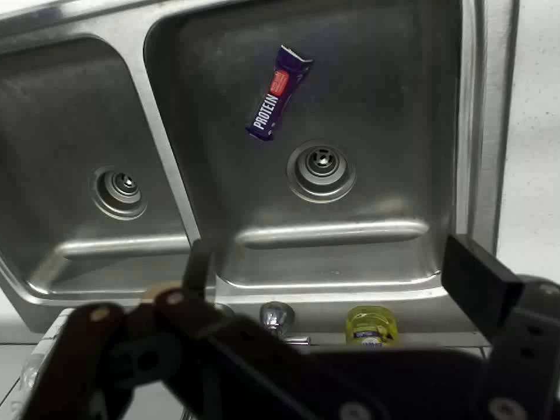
How do the stainless steel double-basin sink at pixel (158, 128) and the round metal drain at pixel (321, 171) compare, which is closer to the camera? Answer: The stainless steel double-basin sink.
Between the surface at (417, 387) and the surface at (16, 305), which is at greater depth? Answer: The surface at (16, 305).
Am I right that the surface at (260, 226) is closer to the camera than the surface at (256, 90), or not? Reply YES or NO. Answer: NO.
Estimate the camera's range to the surface at (552, 370). Answer: 8.6 cm.
At what distance from the camera does the surface at (321, 298) appear? Answer: 64.0 cm.
What's the camera's distance to the surface at (369, 269)? Answer: 65.1 cm.
Distance of the round metal drain at pixel (321, 171) relative to the stainless steel double-basin sink at pixel (158, 128)? Answer: 26.9 cm.
